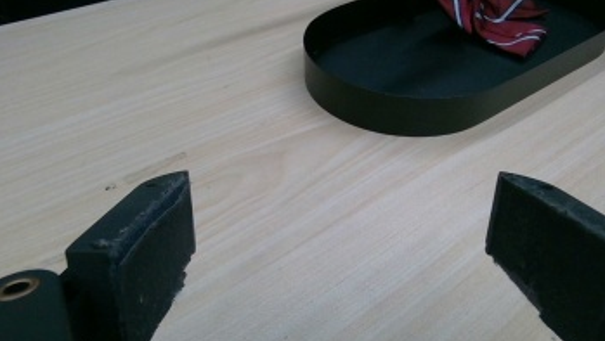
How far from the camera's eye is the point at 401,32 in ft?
1.126

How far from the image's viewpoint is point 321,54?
12.34 inches

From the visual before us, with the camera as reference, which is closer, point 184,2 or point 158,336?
point 158,336

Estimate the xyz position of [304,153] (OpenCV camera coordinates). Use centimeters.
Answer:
(0.1, -1.1, 23.9)

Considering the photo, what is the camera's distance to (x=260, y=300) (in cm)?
17.1

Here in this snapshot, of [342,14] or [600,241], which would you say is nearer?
[600,241]

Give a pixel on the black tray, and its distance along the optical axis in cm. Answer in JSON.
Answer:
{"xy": [392, 108], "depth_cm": 23.5}

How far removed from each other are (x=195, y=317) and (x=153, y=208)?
108 mm

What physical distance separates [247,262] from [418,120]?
137 millimetres

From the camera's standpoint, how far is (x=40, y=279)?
0.063m

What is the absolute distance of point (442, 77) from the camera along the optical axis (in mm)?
289

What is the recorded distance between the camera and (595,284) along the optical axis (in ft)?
0.213

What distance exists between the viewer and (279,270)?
18.2 cm

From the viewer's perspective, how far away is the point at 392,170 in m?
0.225

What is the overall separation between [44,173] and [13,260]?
63 millimetres

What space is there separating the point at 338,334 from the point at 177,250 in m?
0.098

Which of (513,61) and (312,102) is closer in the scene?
(312,102)

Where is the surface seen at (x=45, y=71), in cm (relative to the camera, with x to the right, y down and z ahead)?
(-21.9, -8.5, 32.2)
